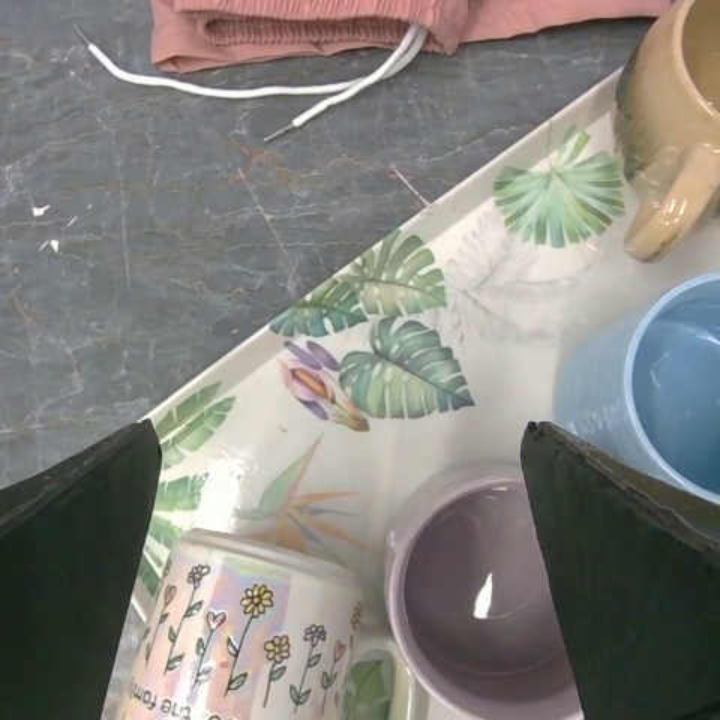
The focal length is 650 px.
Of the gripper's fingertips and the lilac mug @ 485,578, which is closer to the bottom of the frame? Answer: The lilac mug @ 485,578.
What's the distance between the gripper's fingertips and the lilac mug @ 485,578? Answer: 7.8 inches.
